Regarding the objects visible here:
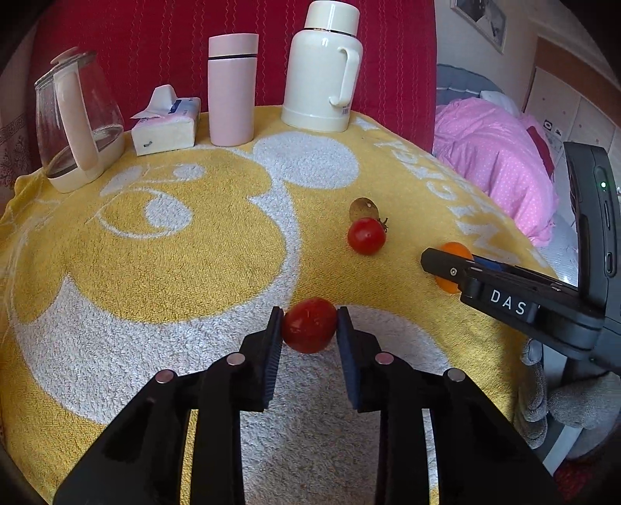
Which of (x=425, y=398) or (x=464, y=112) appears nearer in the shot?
(x=425, y=398)

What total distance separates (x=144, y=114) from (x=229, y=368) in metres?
0.347

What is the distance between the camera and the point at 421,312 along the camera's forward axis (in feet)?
0.513

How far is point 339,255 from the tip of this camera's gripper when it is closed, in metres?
0.067

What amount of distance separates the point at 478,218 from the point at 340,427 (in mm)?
291

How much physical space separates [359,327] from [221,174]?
0.197 metres

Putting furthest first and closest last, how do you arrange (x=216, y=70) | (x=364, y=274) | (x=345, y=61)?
(x=345, y=61) > (x=216, y=70) > (x=364, y=274)

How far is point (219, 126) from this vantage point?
27.0 cm

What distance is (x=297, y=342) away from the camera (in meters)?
0.108

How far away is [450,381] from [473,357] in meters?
0.109

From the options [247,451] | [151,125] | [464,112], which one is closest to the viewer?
[247,451]

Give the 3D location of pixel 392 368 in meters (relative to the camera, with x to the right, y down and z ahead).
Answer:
(0.029, 0.038, 0.070)

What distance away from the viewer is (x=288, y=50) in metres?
0.580

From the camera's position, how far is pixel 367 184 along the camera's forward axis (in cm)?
26.0

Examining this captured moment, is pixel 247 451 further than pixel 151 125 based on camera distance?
No

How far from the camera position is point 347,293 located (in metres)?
0.161

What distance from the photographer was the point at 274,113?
15.62 inches

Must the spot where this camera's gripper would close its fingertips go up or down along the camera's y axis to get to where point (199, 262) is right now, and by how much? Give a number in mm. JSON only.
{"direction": "up", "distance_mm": 29}

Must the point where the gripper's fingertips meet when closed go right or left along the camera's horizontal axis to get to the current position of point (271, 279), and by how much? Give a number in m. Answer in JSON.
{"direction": "left", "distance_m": 0.024}

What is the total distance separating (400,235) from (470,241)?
0.311 ft

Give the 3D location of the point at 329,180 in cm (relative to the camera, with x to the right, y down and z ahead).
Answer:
(2.4, -8.1, 25.3)

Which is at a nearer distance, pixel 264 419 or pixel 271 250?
pixel 264 419

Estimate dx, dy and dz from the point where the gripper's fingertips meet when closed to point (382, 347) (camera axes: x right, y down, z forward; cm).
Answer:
(4.7, 2.3, 0.6)

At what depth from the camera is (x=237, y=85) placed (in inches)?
9.18

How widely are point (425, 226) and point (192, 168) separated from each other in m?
0.256

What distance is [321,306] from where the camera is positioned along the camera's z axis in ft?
0.368

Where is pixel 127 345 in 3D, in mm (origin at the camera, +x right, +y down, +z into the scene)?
(-113, 57, 110)
